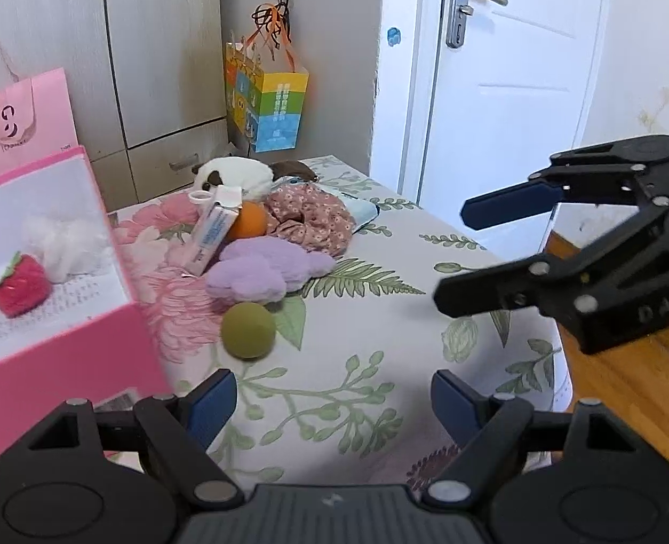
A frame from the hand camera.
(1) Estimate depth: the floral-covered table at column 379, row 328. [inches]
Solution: 12 in.
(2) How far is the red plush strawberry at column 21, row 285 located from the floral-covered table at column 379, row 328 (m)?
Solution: 0.32 m.
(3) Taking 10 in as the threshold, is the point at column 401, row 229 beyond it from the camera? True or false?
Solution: True.
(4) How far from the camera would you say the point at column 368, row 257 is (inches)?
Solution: 15 in.
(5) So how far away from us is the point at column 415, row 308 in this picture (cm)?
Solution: 34 cm.
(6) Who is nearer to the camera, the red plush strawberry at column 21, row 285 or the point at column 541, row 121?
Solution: The red plush strawberry at column 21, row 285.
